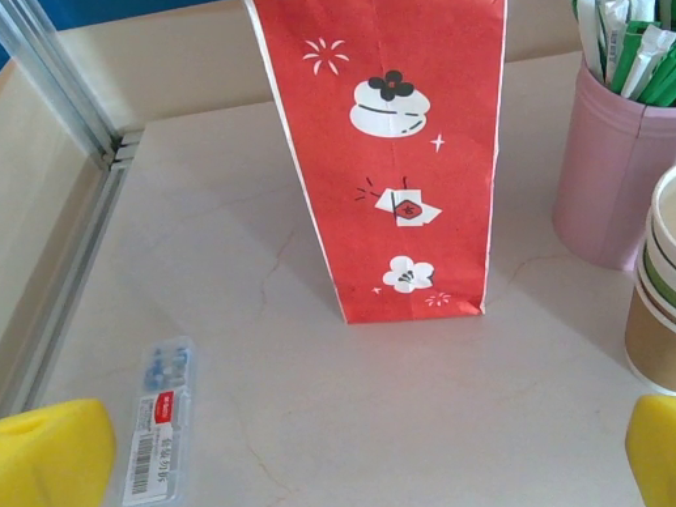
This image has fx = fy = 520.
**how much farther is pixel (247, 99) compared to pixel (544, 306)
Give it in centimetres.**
About 25.5 centimeters.

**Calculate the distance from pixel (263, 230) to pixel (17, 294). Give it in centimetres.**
About 25.9 centimeters.

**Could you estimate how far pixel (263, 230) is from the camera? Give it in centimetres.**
About 50.0 centimeters.

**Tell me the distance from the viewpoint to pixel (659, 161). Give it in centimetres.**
About 30.9 centimeters.

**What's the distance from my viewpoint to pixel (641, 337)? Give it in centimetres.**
About 31.0 centimeters.

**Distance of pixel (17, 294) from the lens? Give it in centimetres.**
About 52.8 centimeters.

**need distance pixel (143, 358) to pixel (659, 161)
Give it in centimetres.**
About 40.1 centimeters.

